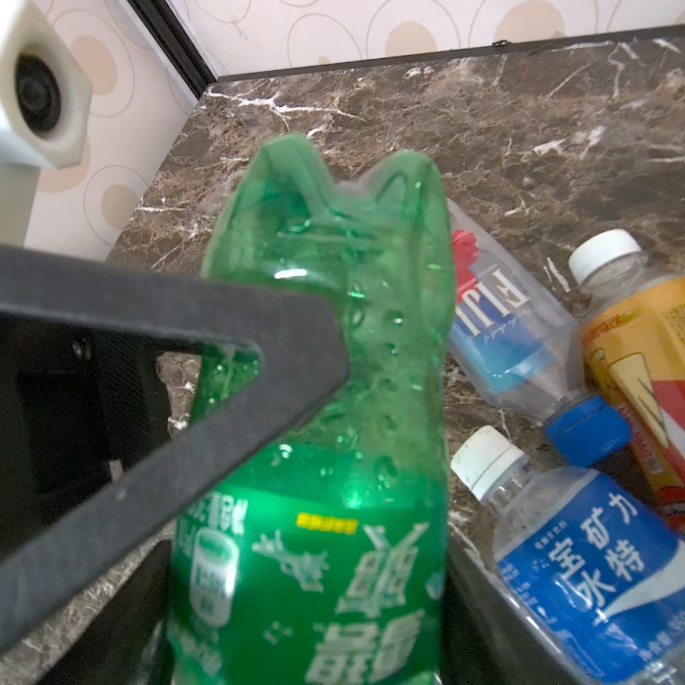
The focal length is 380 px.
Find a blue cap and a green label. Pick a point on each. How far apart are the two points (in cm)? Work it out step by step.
Blue cap: pixel (590, 431), depth ≈ 17.3 cm
Green label: pixel (309, 586), depth ≈ 6.3 cm
Difference in the image plane ≈ 12.8 cm
Depth difference = 17.3 - 6.3 = 11.0 cm
Total distance = √(difference in the image plane² + depth difference²) = √(12.8² + 11.0²) = 16.9 cm
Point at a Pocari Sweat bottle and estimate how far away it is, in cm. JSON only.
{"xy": [613, 583], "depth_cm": 13.7}
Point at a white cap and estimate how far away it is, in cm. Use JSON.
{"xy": [613, 244], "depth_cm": 19.7}
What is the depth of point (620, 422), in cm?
17.1
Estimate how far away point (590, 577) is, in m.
0.140
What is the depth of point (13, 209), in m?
0.112
